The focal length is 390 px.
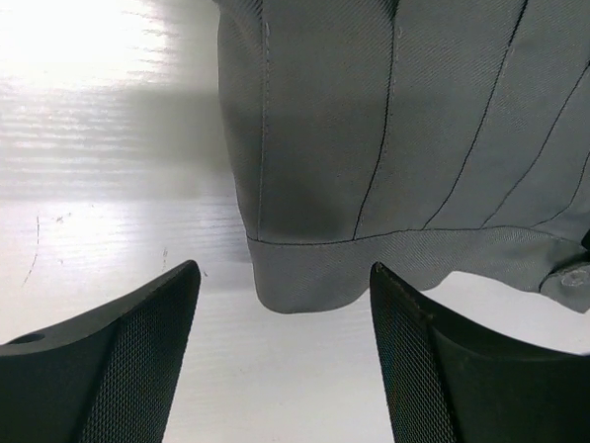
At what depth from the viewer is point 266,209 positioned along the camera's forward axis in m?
0.159

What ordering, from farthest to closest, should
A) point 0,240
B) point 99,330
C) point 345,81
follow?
point 0,240 → point 345,81 → point 99,330

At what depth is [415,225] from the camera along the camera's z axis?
0.596 ft

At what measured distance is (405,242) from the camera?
0.609ft

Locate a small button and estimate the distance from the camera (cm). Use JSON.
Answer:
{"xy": [575, 276], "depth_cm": 22.6}

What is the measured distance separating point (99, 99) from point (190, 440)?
0.214 m

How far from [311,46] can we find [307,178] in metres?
0.049

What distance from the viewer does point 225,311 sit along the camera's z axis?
8.20 inches

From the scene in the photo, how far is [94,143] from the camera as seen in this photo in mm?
157

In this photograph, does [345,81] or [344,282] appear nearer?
[345,81]

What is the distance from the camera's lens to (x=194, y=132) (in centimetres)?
16.3

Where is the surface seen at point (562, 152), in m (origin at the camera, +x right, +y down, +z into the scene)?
(0.125, -0.032, 0.178)

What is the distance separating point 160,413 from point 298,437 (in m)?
0.195

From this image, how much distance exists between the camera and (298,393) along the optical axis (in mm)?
250

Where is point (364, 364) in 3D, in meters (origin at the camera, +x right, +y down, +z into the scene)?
(0.045, 0.093, 0.250)

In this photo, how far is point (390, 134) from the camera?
0.155 m

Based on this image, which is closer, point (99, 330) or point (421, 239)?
point (99, 330)

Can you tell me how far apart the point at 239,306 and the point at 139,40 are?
13.3 cm
